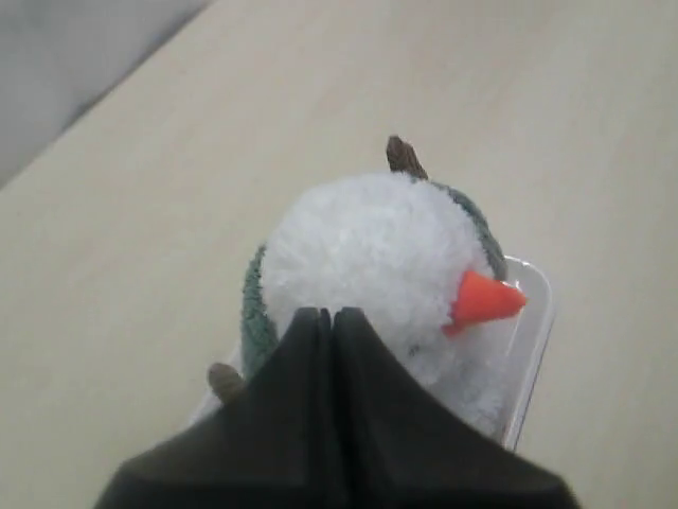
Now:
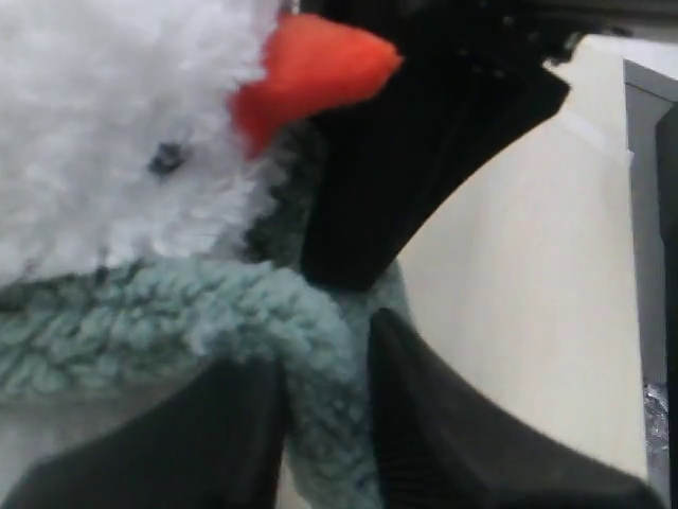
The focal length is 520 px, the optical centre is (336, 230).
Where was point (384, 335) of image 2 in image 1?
on the gripper
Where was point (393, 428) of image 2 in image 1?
on the gripper
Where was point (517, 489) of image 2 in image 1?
on the gripper
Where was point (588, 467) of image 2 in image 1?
on the gripper
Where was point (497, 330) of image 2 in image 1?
out of view
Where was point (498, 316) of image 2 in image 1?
out of view
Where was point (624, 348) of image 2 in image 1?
out of view
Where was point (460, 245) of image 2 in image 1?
out of view
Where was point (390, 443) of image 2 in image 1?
on the gripper
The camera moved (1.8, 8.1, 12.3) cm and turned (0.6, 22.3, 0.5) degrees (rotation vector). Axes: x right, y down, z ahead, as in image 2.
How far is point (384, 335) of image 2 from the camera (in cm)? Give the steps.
Same point in image 1: it moves with the camera, so can't triangulate
Depth ≈ 10.4 cm
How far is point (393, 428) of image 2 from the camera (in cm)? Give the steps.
Same point in image 1: it moves with the camera, so can't triangulate
Depth ≈ 9.5 cm
